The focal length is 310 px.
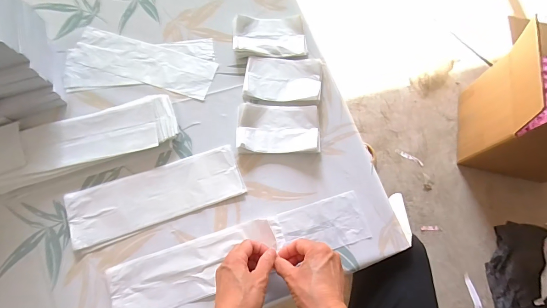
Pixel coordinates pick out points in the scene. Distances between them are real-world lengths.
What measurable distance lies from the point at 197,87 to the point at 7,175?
0.988ft

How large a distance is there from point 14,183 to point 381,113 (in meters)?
0.935

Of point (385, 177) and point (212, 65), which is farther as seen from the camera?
point (385, 177)

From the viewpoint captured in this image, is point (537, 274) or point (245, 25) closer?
point (245, 25)

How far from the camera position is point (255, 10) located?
22.43 inches

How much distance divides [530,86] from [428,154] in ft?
1.070

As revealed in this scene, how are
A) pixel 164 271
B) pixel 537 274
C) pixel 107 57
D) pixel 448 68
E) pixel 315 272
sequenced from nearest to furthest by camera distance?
pixel 315 272, pixel 164 271, pixel 107 57, pixel 537 274, pixel 448 68

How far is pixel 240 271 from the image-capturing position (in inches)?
14.37

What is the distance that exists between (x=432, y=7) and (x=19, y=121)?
144.1 centimetres

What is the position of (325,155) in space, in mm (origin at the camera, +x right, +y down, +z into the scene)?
(83, 3, 493)

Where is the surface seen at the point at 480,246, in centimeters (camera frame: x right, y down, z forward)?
(58.5, 26.2, 87.2)

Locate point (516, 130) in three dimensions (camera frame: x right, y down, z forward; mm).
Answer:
(571, -54, 723)

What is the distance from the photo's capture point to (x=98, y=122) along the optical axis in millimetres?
480

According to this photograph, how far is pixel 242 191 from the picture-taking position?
46.9 cm

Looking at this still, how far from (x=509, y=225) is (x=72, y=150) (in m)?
1.077

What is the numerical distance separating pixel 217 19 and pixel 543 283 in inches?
41.30

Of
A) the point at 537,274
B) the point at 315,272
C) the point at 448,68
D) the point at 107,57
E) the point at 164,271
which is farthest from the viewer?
the point at 448,68

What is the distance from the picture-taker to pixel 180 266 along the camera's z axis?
0.438 meters

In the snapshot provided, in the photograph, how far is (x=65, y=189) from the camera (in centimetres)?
45.7

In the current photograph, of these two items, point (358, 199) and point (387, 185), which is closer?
point (358, 199)

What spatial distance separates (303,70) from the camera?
52.3 centimetres

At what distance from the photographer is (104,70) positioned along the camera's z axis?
521 mm

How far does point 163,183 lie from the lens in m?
0.470
